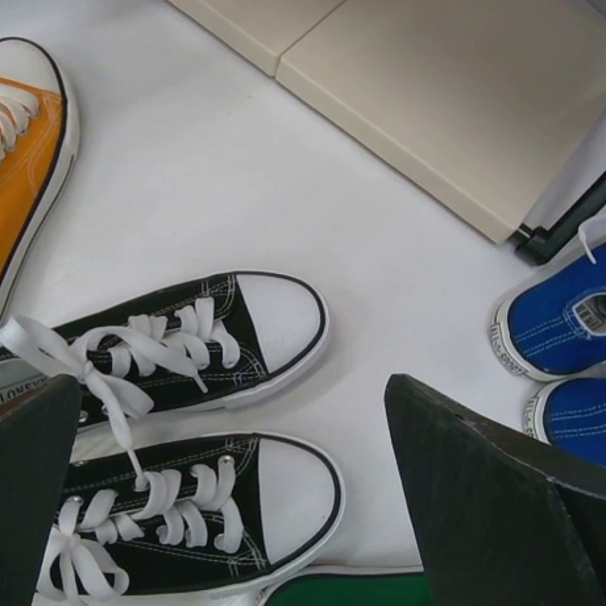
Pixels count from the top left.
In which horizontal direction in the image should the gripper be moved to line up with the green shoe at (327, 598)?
Right.

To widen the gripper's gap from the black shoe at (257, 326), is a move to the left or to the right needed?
Left.

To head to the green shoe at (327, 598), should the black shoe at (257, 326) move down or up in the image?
Down.

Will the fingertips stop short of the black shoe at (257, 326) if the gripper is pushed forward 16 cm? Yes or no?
No.

